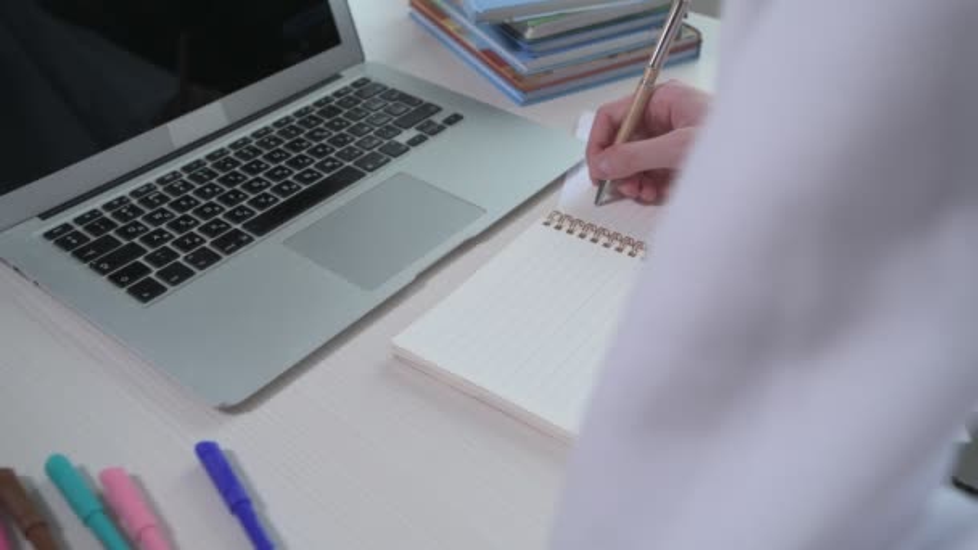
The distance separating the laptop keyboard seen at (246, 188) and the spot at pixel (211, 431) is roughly 190 millimeters.
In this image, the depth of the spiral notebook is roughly 627 millimeters.
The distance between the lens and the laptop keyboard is 711 millimeters.
